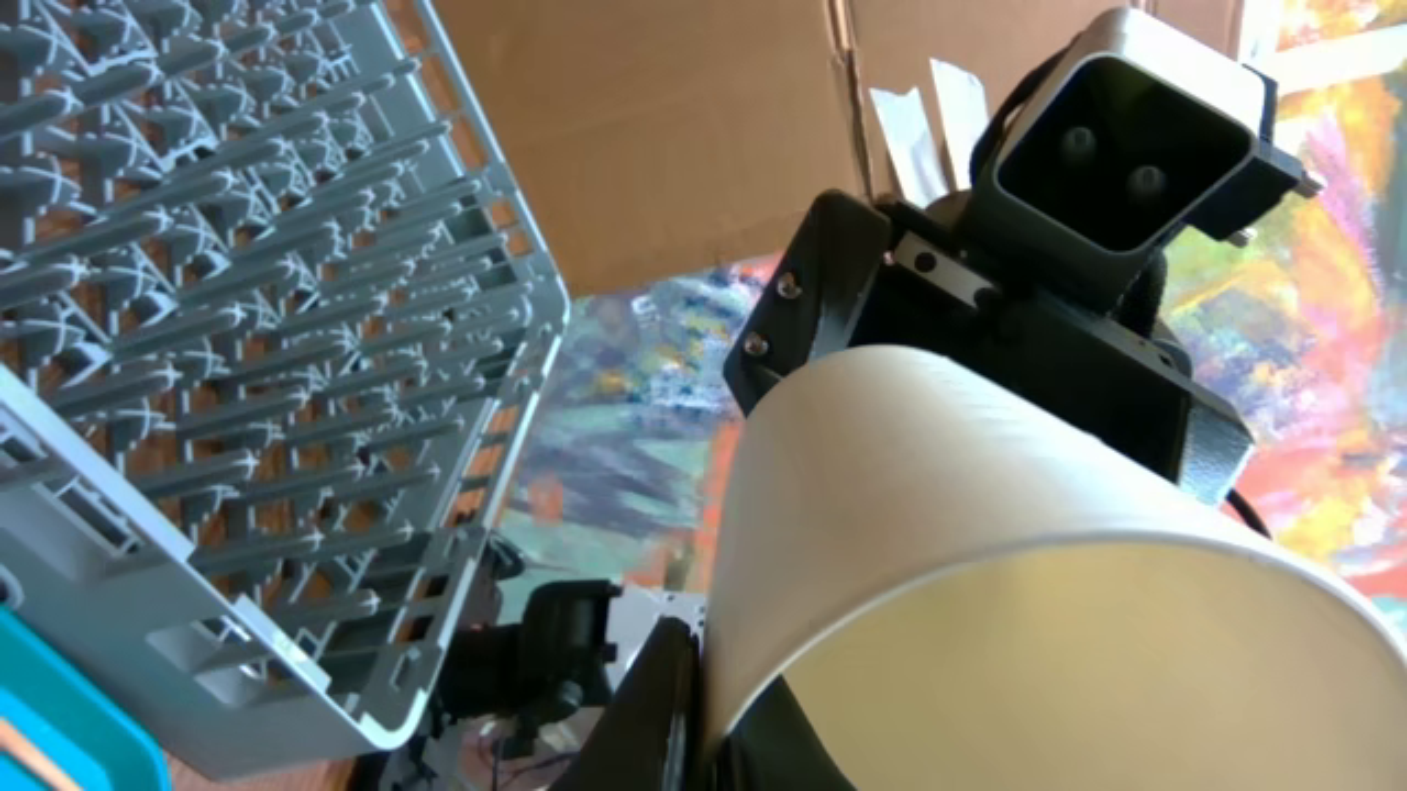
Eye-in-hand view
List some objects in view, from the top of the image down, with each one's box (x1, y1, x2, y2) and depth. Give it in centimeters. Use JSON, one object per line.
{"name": "gray plastic dish rack", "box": [0, 0, 567, 778], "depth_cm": 47.3}
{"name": "cardboard box", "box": [437, 0, 1236, 294], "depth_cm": 81.9}
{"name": "colorful abstract painting", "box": [501, 0, 1407, 626], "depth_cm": 115.7}

